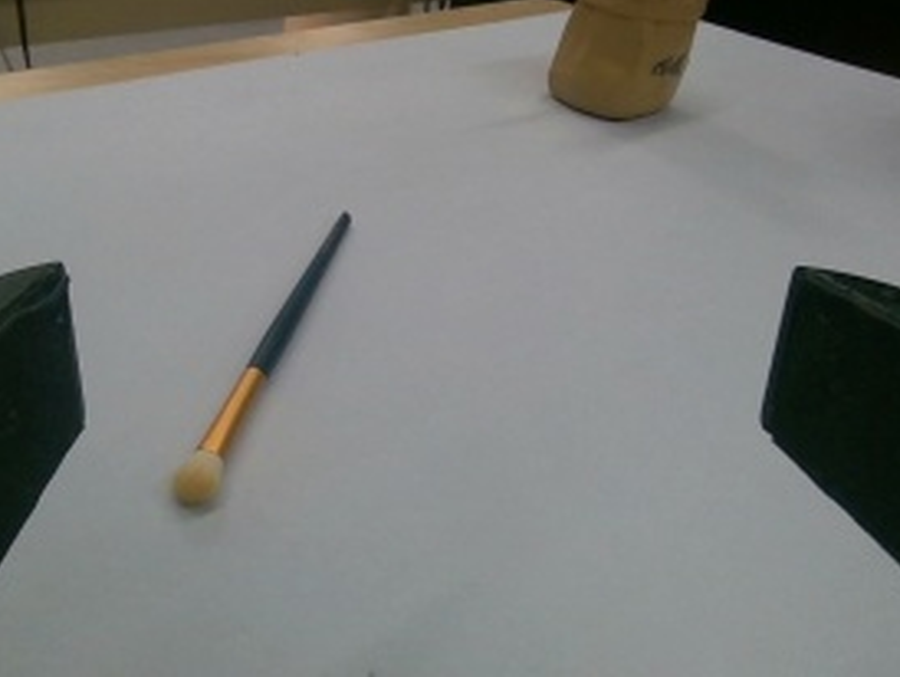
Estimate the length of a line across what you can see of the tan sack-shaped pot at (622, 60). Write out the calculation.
True size ≈ 7.3 cm
Edge pixels: (570, 18), (689, 58)
Size in the image = √((689 − 570)² + (58 − 18)²) = 126 px
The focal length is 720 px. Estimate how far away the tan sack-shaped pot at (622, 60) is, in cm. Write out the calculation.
Distance = focal length × true size ÷ size in the image = 720 × 7.3 ÷ 126 = 41.7 cm
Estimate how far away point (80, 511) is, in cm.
18.0
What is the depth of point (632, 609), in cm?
16.9
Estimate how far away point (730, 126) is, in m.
0.439
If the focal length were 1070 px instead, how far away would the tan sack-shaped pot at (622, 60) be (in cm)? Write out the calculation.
Distance = focal length × true size ÷ size in the image = 1070 × 7.3 ÷ 126 = 62.0 cm
